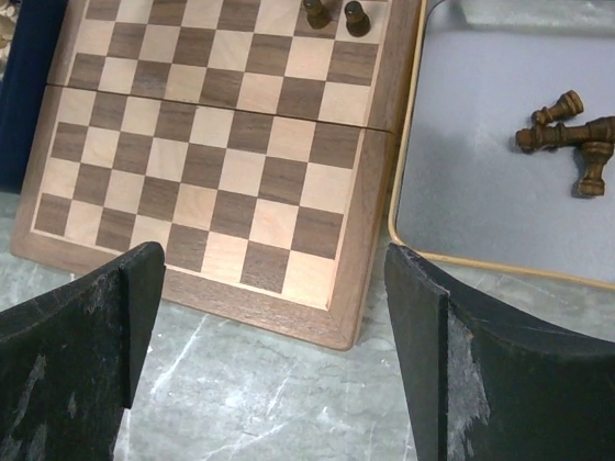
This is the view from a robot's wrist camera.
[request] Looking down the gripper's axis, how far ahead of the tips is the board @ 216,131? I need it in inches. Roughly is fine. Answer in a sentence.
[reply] Measured along the approach axis, the fingertips are short of the board @ 216,131 by 7 inches.
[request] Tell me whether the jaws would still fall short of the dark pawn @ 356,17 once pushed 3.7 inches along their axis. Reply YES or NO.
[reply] YES
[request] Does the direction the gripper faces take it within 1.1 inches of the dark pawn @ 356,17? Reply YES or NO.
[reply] NO
